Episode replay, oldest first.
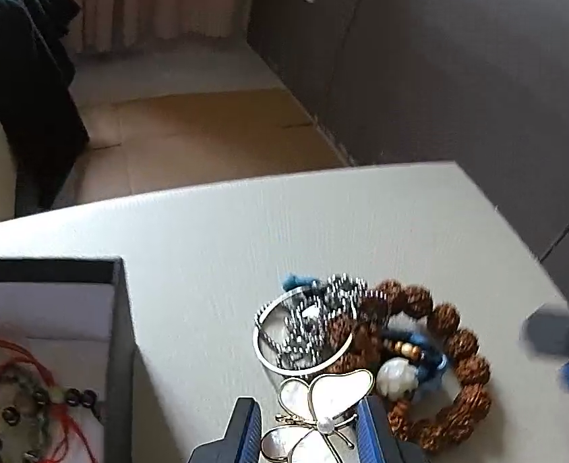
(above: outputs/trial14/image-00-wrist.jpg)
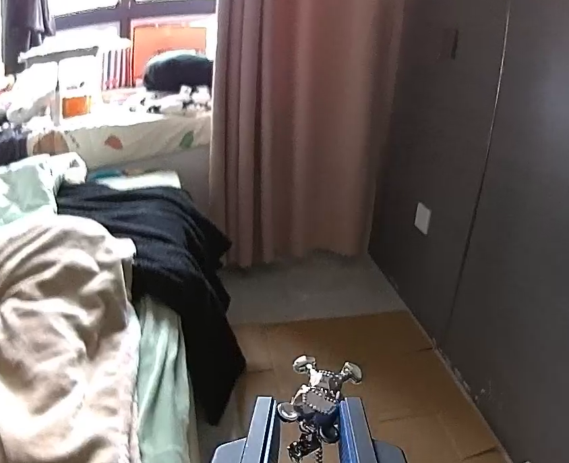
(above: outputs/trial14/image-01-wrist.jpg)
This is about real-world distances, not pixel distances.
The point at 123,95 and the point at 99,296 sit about 165.9 cm from each other.
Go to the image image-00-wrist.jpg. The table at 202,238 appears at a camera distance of 23.1 cm.
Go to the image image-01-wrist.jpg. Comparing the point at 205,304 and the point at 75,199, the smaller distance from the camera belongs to the point at 205,304.
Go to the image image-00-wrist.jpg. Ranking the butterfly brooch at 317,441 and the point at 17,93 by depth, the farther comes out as the point at 17,93.
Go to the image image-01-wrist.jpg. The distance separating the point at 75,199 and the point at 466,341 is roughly 125.8 cm.
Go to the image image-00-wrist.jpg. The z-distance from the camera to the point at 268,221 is 24.9 cm.
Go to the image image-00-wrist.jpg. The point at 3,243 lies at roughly 20.0 cm from the camera.
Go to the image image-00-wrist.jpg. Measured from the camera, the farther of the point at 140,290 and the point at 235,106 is the point at 235,106.
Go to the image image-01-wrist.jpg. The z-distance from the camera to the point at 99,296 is 65.0 cm.
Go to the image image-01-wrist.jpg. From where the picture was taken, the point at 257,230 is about 165.6 cm away.
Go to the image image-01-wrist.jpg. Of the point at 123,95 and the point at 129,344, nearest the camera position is the point at 129,344.
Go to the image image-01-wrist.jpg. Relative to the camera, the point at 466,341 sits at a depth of 112.6 cm.
